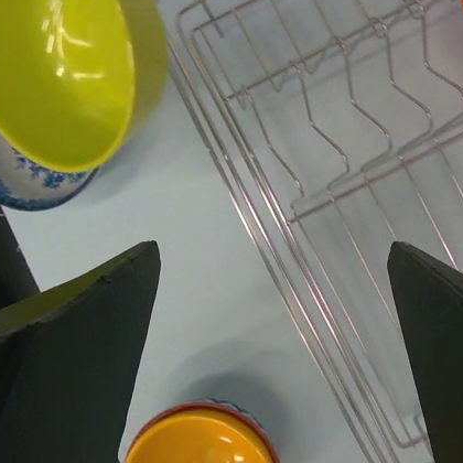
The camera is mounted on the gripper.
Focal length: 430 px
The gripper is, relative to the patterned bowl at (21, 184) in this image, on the right.
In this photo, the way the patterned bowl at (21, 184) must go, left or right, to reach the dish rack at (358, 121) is right.
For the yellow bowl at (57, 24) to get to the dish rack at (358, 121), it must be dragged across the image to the right.
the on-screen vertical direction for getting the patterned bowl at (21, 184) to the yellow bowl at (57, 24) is up
